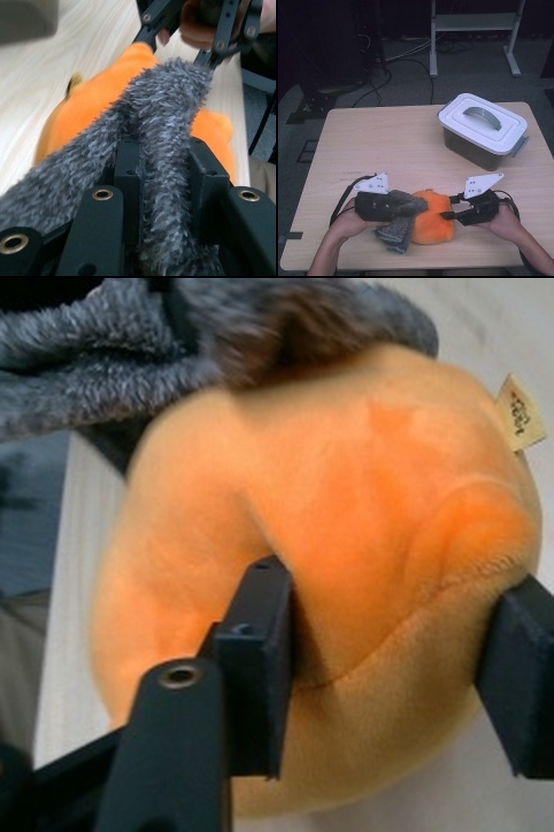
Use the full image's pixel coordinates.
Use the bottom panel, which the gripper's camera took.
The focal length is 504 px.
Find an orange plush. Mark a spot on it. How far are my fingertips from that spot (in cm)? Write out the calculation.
Where the fingertips would meet: pixel (371, 584), depth ≈ 11.2 cm
Orange plush: pixel (352, 521), depth ≈ 8.7 cm
Forward = object depth − fingertip depth = 8.7 − 11.2 = -2.5 cm
Right of the fingertips ≈ -0.5 cm
Down from the fingertips ≈ -1.2 cm
Distance = √(forward² + right² + down²) = √((-2.5)² + (-0.5)² + (-1.2)²) = 2.8 cm
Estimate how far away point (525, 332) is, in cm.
32.6
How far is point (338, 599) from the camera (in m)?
0.086
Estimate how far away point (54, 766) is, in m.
0.062
